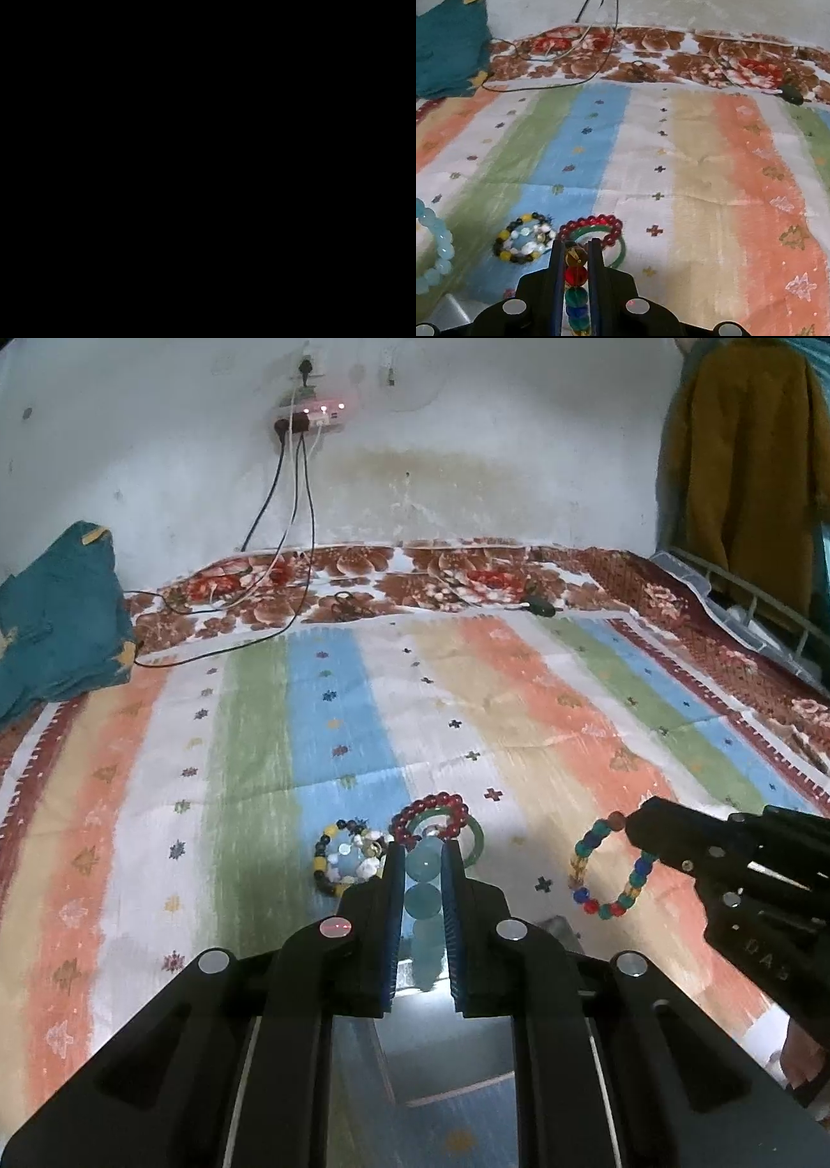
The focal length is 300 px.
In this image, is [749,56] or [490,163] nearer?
[490,163]

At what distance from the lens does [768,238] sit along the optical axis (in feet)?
1.112

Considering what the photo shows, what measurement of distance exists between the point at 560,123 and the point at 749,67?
0.574 m

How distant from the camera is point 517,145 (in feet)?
1.695

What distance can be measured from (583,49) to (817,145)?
74.4cm

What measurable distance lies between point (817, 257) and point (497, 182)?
47.5cm

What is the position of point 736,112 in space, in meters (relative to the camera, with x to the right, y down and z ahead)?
(0.253, -0.124, 0.614)

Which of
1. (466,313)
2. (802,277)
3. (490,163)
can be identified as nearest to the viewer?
(466,313)

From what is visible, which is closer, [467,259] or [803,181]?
[467,259]

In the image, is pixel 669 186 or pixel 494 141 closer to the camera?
pixel 669 186

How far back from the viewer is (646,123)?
1.877ft

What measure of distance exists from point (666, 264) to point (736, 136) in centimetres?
32.0

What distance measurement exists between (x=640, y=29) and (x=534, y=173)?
70.4cm

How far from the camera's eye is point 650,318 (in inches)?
2.88

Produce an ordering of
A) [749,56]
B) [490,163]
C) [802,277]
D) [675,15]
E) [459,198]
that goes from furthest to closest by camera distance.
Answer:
[675,15] > [749,56] > [490,163] > [459,198] > [802,277]

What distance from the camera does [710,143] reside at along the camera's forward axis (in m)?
0.513

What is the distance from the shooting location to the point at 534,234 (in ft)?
1.152

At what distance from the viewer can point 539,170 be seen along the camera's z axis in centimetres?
45.9

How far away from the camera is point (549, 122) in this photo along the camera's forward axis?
0.584 m

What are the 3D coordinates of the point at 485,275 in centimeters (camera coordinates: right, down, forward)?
(-15.5, 12.3, 29.8)

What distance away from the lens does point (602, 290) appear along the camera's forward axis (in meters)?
0.085

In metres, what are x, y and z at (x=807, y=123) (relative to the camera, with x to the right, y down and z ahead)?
(0.433, -0.107, 0.588)

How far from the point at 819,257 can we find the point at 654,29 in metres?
0.844
